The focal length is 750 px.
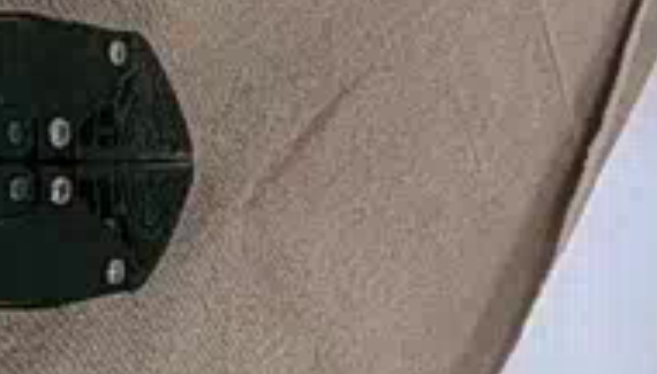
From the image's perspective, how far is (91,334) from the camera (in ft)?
0.744

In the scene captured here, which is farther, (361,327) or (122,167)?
(361,327)

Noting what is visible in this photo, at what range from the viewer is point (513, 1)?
34.7 centimetres

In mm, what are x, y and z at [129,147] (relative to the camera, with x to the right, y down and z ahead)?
(-47, -10, 191)

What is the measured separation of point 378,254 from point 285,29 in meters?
0.098

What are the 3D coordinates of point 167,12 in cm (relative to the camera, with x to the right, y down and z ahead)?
(-4.6, -5.2, 22.9)

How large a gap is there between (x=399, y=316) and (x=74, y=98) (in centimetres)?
17.9

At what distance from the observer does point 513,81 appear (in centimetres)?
35.3

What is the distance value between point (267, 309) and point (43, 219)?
0.113m

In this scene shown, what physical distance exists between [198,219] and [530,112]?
0.191m

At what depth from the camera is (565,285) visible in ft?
1.335

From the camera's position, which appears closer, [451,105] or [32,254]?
[32,254]

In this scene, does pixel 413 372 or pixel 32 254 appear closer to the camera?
pixel 32 254

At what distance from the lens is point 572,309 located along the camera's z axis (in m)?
0.416

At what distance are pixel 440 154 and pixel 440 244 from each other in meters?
0.040

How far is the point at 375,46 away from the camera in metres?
0.288

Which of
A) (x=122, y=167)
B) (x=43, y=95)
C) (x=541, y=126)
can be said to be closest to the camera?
(x=43, y=95)

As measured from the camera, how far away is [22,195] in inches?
6.39

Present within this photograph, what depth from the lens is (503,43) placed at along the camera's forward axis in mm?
344

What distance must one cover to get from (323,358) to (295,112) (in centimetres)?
9.3

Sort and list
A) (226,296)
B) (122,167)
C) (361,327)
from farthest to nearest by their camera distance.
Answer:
(361,327)
(226,296)
(122,167)

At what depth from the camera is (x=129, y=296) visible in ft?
0.765

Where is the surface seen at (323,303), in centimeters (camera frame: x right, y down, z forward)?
(-0.1, 4.3, 28.4)
